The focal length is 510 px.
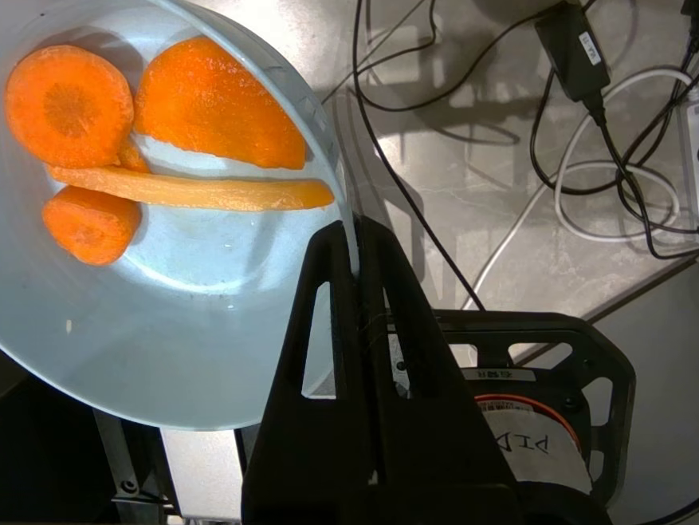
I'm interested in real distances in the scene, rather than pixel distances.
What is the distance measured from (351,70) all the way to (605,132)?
1.186 feet

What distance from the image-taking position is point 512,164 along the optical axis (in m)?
0.77

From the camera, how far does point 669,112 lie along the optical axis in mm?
721

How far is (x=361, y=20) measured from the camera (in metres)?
0.69

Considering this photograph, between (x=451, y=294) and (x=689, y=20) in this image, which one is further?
(x=451, y=294)

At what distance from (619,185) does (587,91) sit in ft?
0.52

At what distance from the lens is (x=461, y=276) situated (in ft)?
2.75

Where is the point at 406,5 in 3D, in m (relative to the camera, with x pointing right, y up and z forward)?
(0.072, 0.339, 0.677)

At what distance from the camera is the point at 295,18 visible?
2.265ft

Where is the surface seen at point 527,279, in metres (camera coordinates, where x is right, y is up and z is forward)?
(0.283, -0.027, 0.855)

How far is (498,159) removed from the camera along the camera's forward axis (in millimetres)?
763

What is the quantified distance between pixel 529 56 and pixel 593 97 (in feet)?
0.34

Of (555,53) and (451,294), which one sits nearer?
(555,53)

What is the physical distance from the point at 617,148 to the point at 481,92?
21.0 centimetres

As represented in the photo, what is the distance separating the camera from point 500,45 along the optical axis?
690 mm

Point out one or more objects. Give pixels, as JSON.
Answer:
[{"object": "scraps", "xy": [208, 104]}]

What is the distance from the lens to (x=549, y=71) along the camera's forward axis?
0.70 meters
